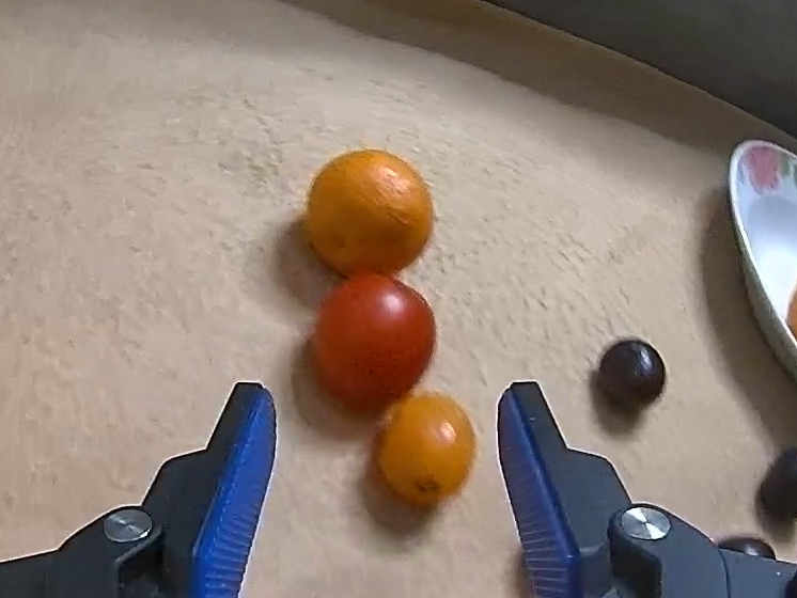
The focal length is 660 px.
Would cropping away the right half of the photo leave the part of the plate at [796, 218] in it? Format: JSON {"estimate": "no"}
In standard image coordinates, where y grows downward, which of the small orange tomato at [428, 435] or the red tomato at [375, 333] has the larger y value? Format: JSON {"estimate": "the small orange tomato"}
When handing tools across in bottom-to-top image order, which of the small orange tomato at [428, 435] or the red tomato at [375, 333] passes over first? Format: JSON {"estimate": "the small orange tomato"}
